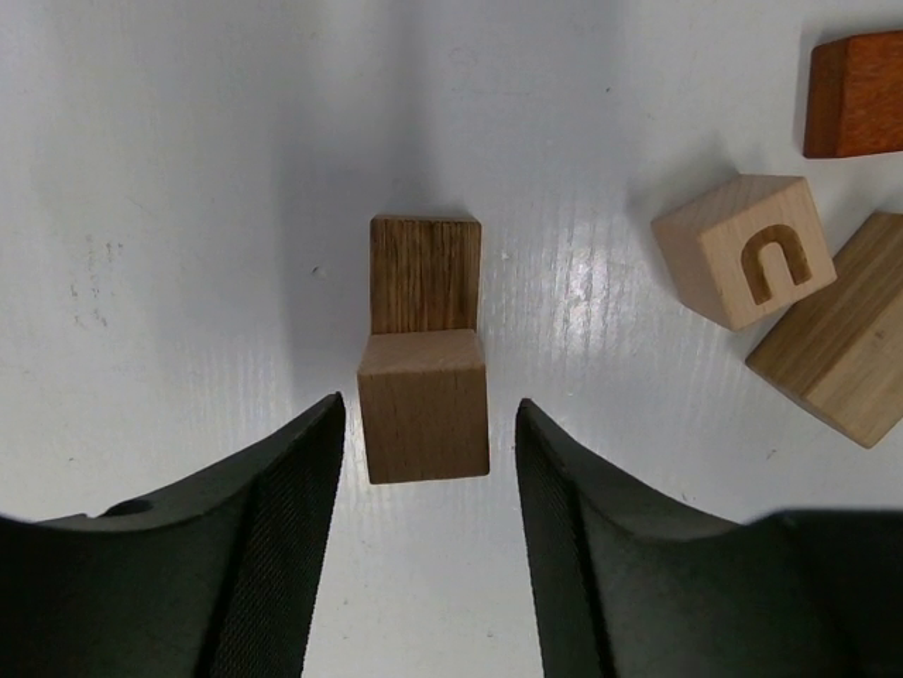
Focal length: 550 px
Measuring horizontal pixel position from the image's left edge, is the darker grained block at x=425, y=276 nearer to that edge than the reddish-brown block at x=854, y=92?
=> yes
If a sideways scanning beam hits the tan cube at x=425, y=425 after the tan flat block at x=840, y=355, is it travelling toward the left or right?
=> left
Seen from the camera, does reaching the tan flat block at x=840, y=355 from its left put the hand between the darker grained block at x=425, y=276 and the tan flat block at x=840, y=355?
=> yes
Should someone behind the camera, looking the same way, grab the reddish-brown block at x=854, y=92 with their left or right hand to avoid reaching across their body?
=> right
